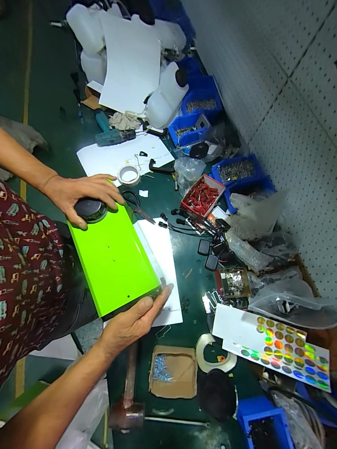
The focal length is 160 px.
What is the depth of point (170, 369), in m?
0.468
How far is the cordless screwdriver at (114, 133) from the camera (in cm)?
79.5
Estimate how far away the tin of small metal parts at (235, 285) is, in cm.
58.4
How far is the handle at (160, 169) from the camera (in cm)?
74.6
